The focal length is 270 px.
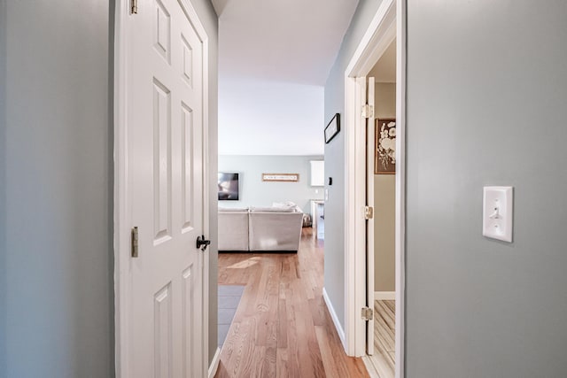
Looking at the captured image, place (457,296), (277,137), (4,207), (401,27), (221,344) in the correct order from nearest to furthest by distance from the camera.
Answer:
(4,207)
(457,296)
(401,27)
(221,344)
(277,137)

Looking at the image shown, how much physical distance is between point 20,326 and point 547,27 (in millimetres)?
1098

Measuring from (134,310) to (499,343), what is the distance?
3.21ft

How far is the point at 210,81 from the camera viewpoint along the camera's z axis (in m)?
1.73

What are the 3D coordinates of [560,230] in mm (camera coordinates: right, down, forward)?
(485, 73, 474)

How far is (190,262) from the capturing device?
1.33m

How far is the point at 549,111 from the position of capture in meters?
0.49

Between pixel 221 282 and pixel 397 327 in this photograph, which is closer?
pixel 397 327

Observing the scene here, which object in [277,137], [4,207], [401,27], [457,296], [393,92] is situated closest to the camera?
[4,207]

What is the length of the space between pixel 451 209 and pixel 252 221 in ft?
14.7

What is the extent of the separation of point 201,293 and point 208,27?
160 cm

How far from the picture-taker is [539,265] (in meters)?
0.51

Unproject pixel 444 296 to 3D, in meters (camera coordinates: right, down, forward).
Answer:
(0.48, 0.32, 0.80)

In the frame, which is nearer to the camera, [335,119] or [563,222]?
[563,222]

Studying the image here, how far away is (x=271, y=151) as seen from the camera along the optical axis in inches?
329

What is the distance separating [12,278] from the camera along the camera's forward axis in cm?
47

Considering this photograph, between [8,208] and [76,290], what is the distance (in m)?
0.26

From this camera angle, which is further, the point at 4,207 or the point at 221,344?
the point at 221,344

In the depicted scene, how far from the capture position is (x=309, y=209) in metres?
9.06

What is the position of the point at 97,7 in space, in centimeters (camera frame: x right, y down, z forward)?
(-48, -47, 70)

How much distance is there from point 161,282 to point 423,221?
0.98 m

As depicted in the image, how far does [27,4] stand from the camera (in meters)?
0.50

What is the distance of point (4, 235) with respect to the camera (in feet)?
1.51
